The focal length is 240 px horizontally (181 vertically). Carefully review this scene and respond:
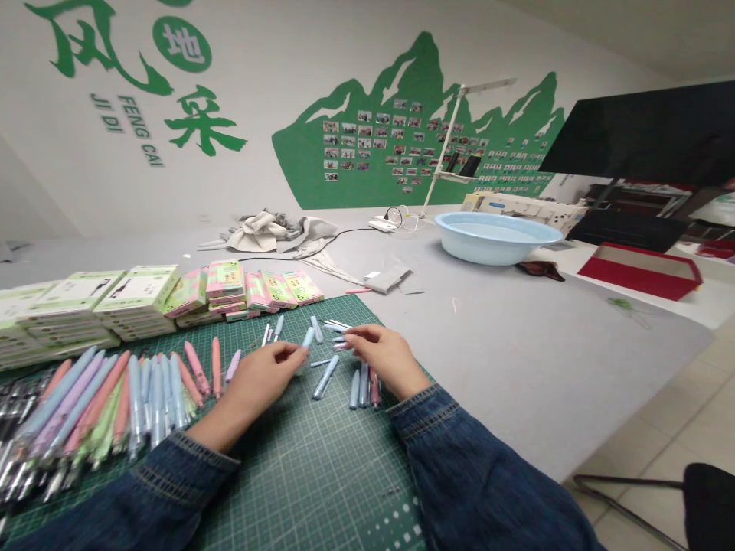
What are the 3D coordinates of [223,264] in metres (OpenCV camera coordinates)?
(-0.350, -0.037, 0.566)

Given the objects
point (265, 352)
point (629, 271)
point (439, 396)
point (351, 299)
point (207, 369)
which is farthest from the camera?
point (629, 271)

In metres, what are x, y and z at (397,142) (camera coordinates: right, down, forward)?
(0.375, -2.215, 2.975)

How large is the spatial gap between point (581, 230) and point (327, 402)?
2.72m

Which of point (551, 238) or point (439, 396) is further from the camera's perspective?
point (551, 238)

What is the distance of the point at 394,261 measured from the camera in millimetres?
813

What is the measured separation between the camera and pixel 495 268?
31.84 inches

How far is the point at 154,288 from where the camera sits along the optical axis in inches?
16.77

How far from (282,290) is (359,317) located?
0.20 metres

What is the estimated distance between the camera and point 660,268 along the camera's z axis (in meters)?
0.89

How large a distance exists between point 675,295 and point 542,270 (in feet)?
1.21

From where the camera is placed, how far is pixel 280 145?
8.373ft

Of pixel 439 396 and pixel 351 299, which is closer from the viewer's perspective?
pixel 439 396

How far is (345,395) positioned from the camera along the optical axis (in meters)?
0.35

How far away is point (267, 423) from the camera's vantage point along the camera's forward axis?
1.004ft

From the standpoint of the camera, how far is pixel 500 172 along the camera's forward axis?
4.54 m

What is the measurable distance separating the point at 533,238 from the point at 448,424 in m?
0.86

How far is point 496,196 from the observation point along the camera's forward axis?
128.5cm

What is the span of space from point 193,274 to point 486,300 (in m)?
0.72

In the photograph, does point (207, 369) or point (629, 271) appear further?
point (629, 271)

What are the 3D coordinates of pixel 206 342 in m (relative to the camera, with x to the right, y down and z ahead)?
(-0.301, 0.164, 0.435)

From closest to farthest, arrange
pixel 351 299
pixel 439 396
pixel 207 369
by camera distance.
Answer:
pixel 439 396
pixel 207 369
pixel 351 299

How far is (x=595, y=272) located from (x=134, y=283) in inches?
48.89
